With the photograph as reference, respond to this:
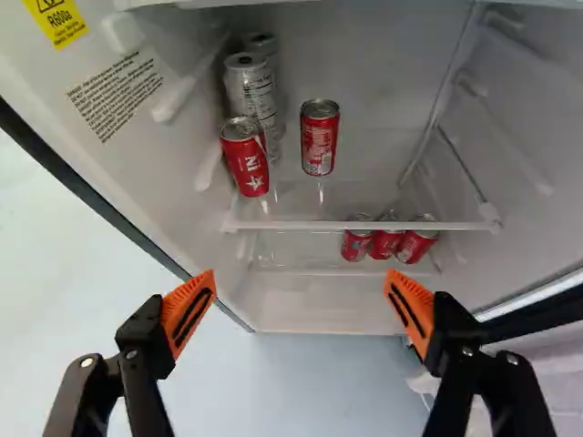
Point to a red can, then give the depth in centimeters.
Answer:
[320, 141], 31.4 centimeters

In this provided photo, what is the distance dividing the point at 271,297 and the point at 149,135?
0.501 metres

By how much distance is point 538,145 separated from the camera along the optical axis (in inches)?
9.60

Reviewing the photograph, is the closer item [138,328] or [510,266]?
[138,328]

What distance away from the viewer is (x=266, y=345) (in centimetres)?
57.0

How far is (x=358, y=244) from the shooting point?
1.328 ft

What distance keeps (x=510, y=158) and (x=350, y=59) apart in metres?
0.289

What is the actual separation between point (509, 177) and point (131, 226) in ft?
1.433

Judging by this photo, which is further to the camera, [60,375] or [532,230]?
[60,375]

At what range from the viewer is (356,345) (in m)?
0.565

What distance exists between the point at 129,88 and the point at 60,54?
0.155 ft

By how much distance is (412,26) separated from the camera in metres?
0.331

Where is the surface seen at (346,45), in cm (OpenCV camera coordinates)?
(7.6, -30.0, 35.2)

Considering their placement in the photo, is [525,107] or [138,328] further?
[525,107]

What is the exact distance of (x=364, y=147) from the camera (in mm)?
496

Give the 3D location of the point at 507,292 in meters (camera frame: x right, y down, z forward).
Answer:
(0.281, 0.088, 0.288)

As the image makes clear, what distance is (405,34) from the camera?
33.9 centimetres

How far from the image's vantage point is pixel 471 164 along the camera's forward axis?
0.353m
